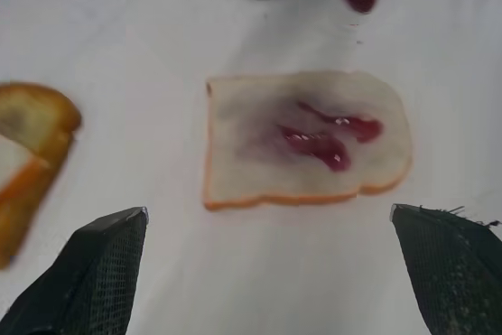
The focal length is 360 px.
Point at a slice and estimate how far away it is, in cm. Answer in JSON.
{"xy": [257, 164], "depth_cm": 22.2}
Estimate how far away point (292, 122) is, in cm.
23.3
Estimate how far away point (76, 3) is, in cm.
33.8
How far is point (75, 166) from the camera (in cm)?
24.9
